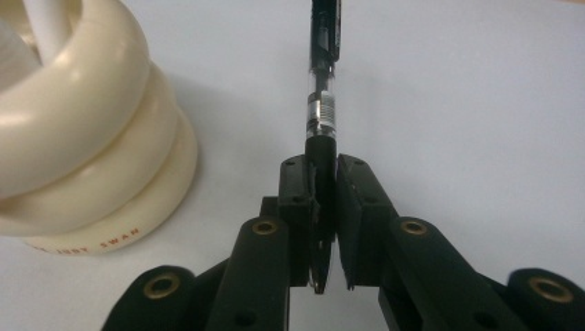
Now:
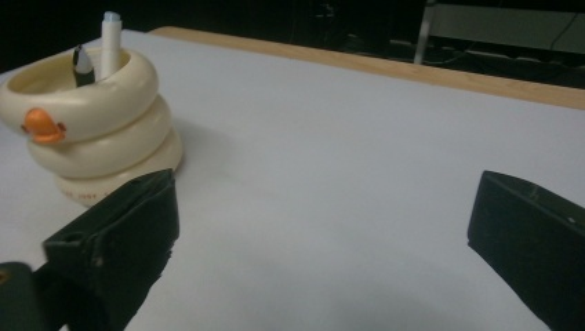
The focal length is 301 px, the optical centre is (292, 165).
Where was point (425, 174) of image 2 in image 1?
[549, 152]
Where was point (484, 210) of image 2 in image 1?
on the gripper
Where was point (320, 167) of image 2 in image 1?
[403, 150]
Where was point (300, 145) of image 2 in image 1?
[362, 113]
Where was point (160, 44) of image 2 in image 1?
out of view
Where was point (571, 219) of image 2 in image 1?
on the gripper
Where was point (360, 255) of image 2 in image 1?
hidden
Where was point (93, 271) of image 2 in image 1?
on the gripper
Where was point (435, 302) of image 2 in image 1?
out of view
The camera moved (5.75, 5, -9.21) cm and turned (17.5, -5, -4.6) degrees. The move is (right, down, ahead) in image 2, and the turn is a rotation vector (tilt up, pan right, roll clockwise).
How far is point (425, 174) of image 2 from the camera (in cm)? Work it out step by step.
In image 1: (549, 152)
Lens distortion: small
With the camera's turn undone = (549, 152) rotated by (-17.5, 5, 4.6) degrees = (609, 274)
Shift in x = 609 − 425 = 184 px
Pixels from centre = 609 − 292 = 317 px
Depth = (focal length × move right − pixels from centre × move ahead) / shift = (301 × 5.75 − 317 × (-9.21)) / 184 = (1730.75 − (-2919.57)) / 184 = 4650.32 / 184 = 25.3 cm
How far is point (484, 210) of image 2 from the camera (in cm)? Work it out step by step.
In image 1: it moves with the camera, so can't triangulate
Estimated depth ≈ 8.2 cm
